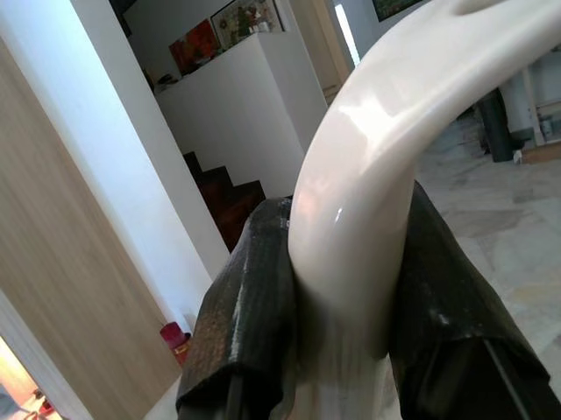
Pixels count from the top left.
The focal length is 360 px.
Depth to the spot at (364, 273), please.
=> 0.060 metres
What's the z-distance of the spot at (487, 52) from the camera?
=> 0.071 metres
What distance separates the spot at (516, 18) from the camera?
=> 0.067 metres
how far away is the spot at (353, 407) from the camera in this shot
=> 0.081 metres
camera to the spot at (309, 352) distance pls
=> 0.070 metres
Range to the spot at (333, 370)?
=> 0.072 metres
